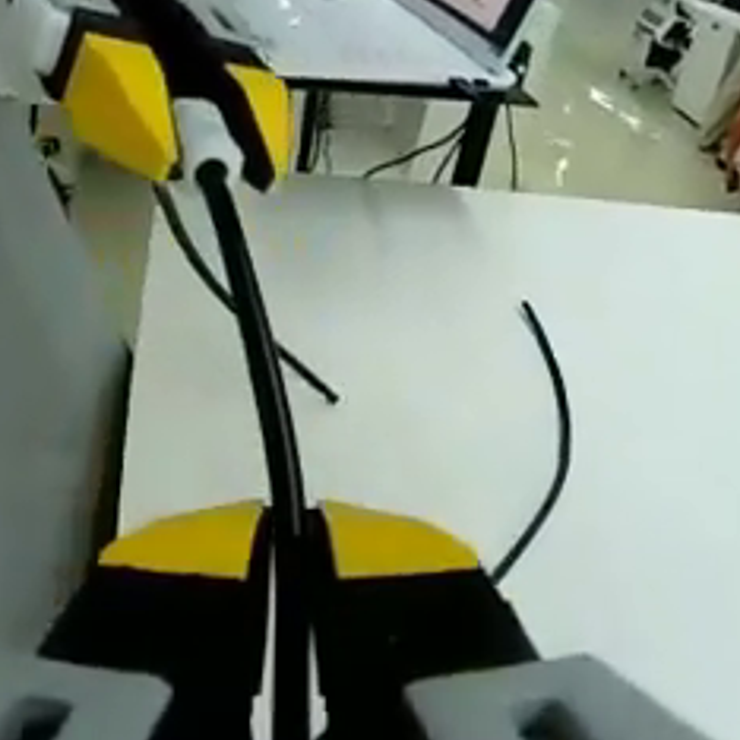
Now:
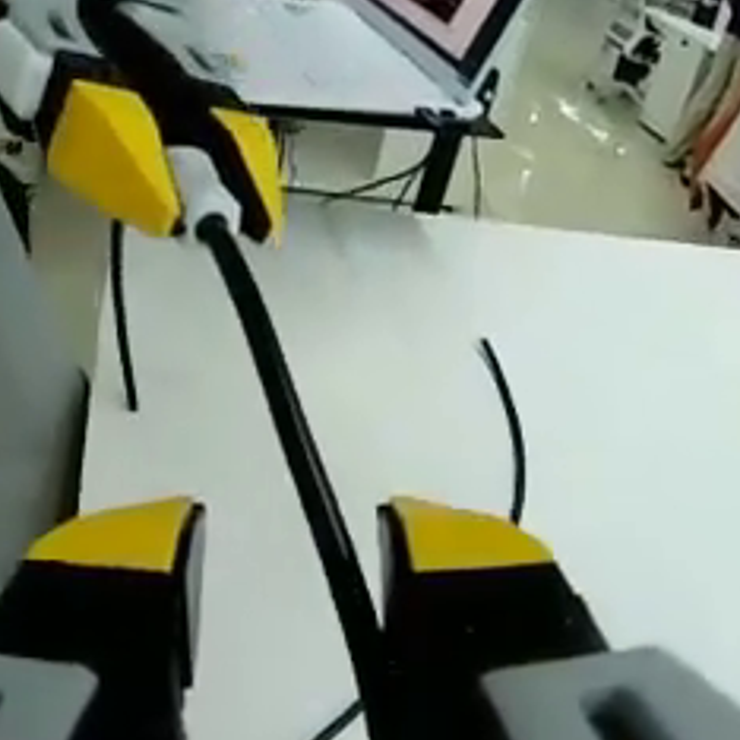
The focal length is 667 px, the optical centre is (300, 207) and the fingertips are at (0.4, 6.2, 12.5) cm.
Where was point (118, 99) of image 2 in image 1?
[128, 51]
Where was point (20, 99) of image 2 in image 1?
[40, 55]
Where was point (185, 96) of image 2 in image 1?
[201, 53]
